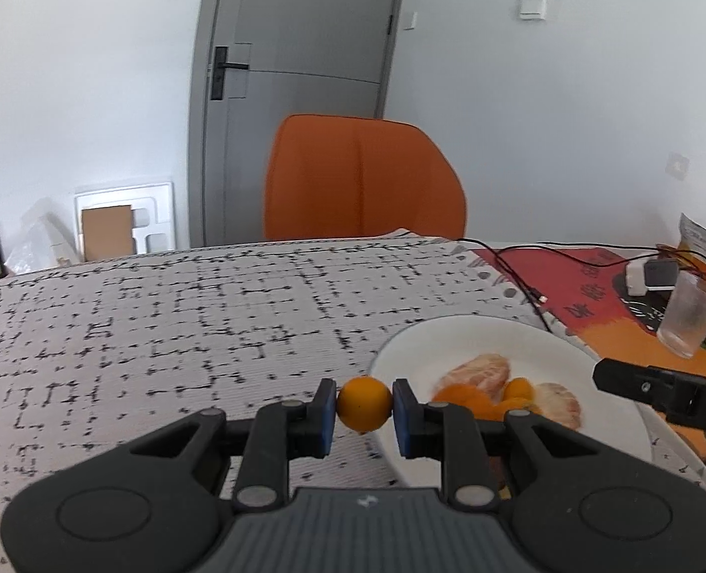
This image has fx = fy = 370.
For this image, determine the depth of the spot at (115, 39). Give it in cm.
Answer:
101.2 cm.
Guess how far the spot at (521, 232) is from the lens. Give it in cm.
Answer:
101.7 cm.
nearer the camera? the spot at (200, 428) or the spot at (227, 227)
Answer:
The spot at (200, 428).
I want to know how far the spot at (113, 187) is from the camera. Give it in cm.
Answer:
131.3 cm.
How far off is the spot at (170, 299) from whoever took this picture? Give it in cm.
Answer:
32.3 cm.
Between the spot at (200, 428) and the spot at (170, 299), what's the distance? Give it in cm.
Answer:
27.8 cm.
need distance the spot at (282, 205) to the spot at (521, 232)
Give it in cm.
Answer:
73.3 cm.
